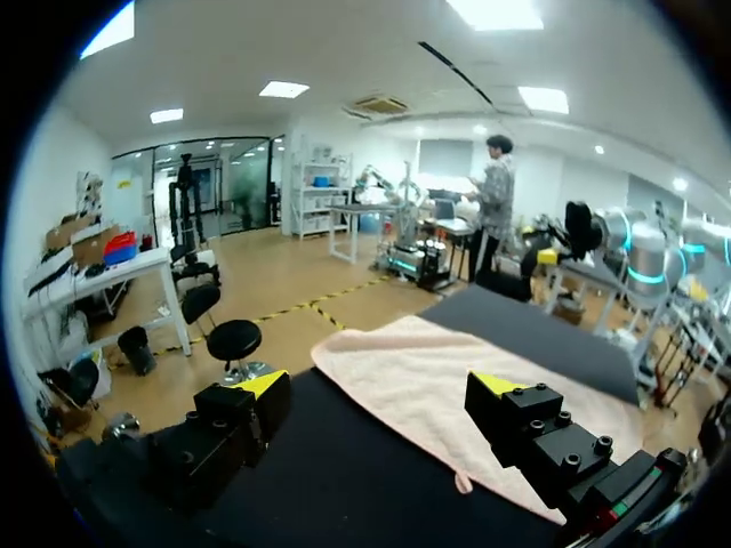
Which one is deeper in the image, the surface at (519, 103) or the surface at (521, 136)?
surface at (521, 136)

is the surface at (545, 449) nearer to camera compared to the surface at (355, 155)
Yes

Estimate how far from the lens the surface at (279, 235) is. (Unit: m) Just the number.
3.96

